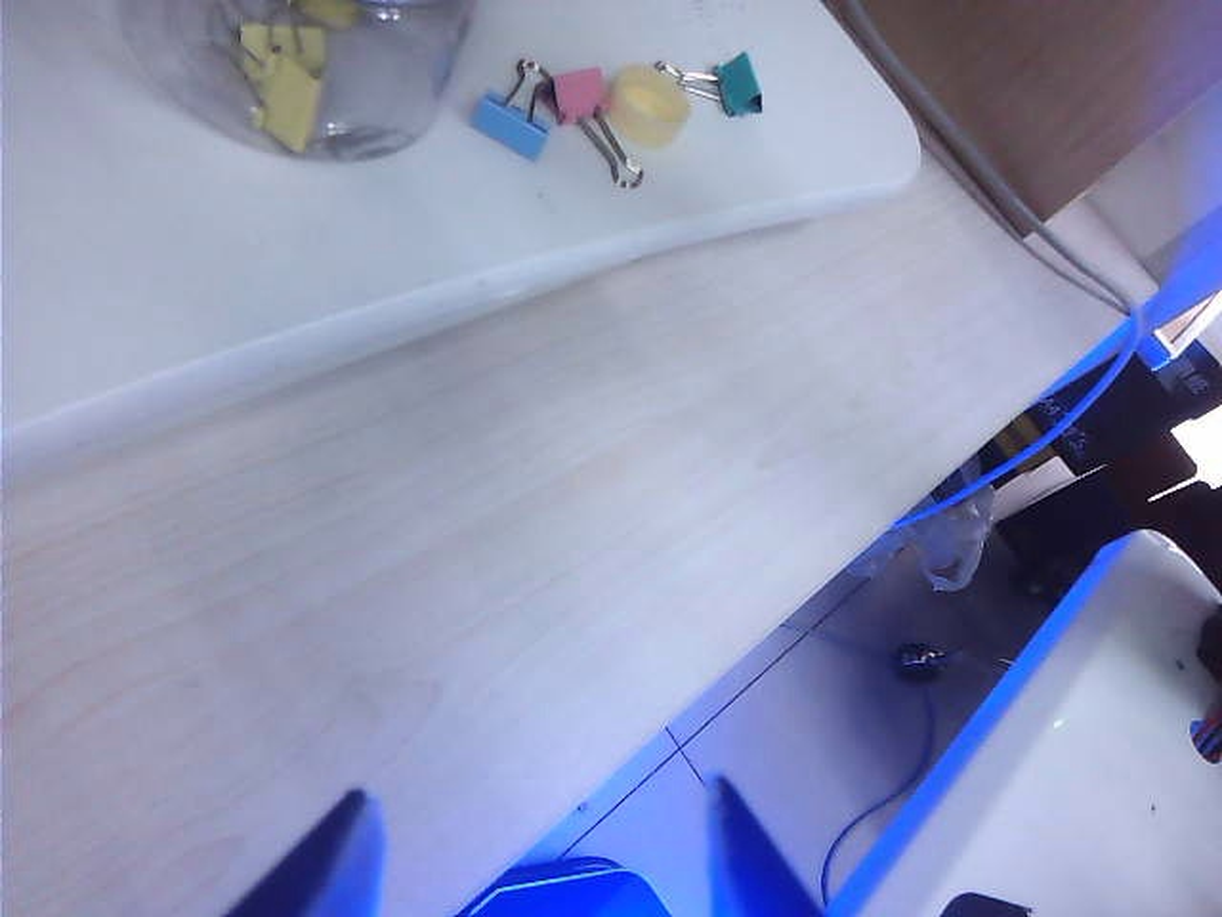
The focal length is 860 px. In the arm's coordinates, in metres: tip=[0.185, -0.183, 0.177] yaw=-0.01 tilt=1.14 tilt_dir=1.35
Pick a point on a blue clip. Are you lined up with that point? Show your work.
Blue clip: pixel (499, 119)
Going straight down, the gripper lands: below the picture
Offset right in the picture ~ 0.002 m
Offset up in the picture ~ 0.246 m
Picture right, in the arm's axes = (cos(yaw), sin(yaw)) = (cos(-0.01), sin(-0.01)) = (1.000, -0.010)
Picture up, in the arm's axes = (-sin(yaw), cos(yaw)) = (0.010, 1.000)
Move = offset right * picture right + offset up * picture up = 0.002 * (1.000, -0.010) + 0.246 * (0.010, 1.000) = (0.004, 0.246) m
Target = tip + move = (0.185, -0.183) + (0.004, 0.246) = (0.189, 0.063) m
Length of the move = sqrt(0.004**2 + 0.246**2) = 0.246 m
Lined up (within 0.02 m)? 0.246 >= 0.02, so no
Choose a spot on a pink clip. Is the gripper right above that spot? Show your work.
Pink clip: pixel (579, 90)
Going straight down, the gripper lands: below the picture
Offset right in the picture ~ 0.029 m
Offset up in the picture ~ 0.278 m
Picture right, in the arm's axes = (cos(yaw), sin(yaw)) = (cos(-0.01), sin(-0.01)) = (1.000, -0.010)
Picture up, in the arm's axes = (-sin(yaw), cos(yaw)) = (0.010, 1.000)
Move = offset right * picture right + offset up * picture up = 0.029 * (1.000, -0.010) + 0.278 * (0.010, 1.000) = (0.032, 0.278) m
Target = tip + move = (0.185, -0.183) + (0.032, 0.278) = (0.217, 0.095) m
Length of the move = sqrt(0.032**2 + 0.278**2) = 0.280 m
Lined up (within 0.02 m)? 0.280 >= 0.02, so no
